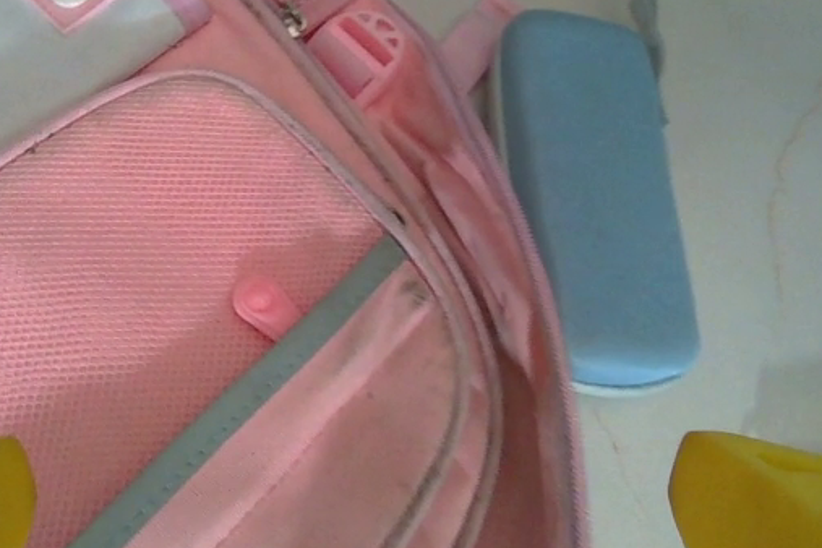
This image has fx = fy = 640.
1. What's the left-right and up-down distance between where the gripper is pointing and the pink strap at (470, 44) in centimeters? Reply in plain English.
The lateral and vertical move bringing the gripper in line with the pink strap at (470, 44) is 6.2 cm to the right and 1.8 cm up.
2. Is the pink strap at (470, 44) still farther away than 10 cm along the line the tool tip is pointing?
Yes
